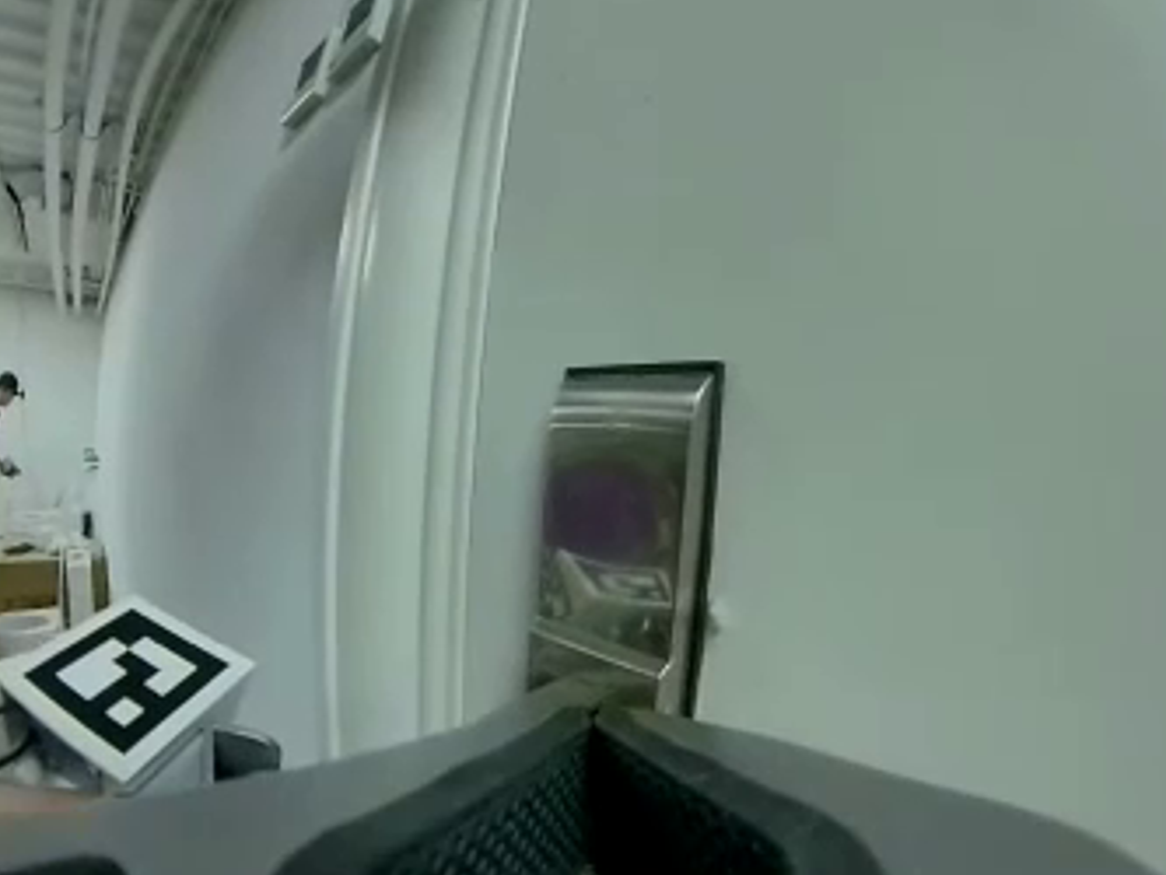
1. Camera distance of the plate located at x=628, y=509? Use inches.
The camera is 7.3 in from the plate located at x=628, y=509.
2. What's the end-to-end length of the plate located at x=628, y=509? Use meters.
It measures roughly 0.116 m.
